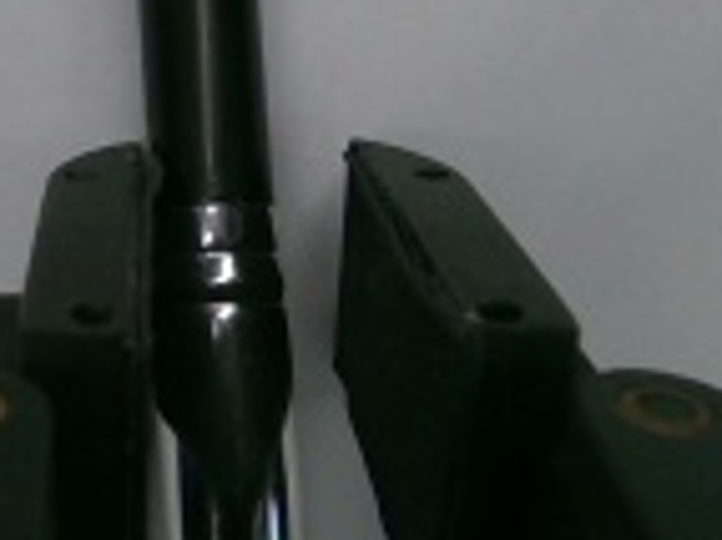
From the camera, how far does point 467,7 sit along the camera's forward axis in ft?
0.38

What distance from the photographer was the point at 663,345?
0.386 ft

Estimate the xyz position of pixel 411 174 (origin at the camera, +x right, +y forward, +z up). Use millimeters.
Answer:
(4, 89, 8)

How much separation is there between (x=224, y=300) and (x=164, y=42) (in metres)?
0.02

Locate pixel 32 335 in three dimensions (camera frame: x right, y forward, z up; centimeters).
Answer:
(-2.1, 6.7, -0.4)

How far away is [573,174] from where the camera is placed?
11.6 cm

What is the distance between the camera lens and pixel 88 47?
0.11 metres

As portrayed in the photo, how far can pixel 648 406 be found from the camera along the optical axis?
0.235 feet

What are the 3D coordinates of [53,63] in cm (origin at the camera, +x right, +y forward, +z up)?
(-3.1, 10.7, 2.1)

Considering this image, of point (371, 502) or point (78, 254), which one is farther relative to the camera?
point (371, 502)

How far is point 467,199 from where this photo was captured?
8.6cm

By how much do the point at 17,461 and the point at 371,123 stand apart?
2.46 inches

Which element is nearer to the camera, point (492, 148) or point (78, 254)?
point (78, 254)

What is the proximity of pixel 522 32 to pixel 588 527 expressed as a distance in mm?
62

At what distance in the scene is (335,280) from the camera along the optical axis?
0.326ft

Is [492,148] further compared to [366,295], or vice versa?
[492,148]

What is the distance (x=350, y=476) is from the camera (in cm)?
10.8

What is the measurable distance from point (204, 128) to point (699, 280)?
5.6 cm

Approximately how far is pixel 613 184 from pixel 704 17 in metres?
0.02

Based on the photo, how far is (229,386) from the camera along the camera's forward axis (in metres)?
0.09
